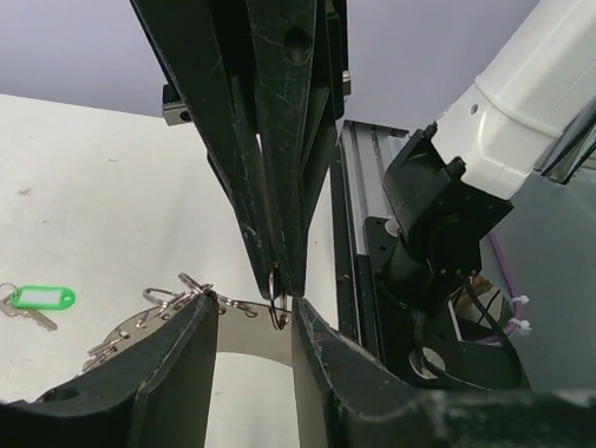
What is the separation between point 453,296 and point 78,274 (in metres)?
0.34

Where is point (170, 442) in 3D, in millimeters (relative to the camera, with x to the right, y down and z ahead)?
(-22, 38, 77)

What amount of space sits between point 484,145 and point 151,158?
0.36m

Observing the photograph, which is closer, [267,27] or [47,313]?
[267,27]

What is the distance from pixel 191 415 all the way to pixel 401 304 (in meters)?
0.34

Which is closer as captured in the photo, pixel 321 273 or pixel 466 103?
pixel 466 103

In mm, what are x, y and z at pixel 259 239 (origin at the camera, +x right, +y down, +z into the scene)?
(-13, 5, 151)

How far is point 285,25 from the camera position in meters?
0.13

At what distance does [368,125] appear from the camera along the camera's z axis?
680 millimetres

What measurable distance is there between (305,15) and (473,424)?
4.81 inches

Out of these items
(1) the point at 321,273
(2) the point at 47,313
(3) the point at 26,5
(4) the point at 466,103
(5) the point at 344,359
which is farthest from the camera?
(3) the point at 26,5

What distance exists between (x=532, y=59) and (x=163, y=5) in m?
0.24

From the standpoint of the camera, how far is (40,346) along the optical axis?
32.8cm

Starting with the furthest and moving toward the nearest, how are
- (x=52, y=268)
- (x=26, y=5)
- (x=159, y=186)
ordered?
(x=26, y=5), (x=159, y=186), (x=52, y=268)

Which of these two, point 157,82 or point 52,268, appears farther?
point 157,82

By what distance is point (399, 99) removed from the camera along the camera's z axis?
0.63 meters

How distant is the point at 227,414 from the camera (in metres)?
0.32

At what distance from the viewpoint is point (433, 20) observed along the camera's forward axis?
0.56m

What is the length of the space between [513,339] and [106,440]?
0.44 metres

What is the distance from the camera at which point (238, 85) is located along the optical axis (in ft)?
0.47

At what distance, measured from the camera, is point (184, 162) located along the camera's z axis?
0.53m

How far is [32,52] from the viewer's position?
58.5cm

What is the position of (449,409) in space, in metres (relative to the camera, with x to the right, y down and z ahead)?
(0.011, 0.013, 0.033)
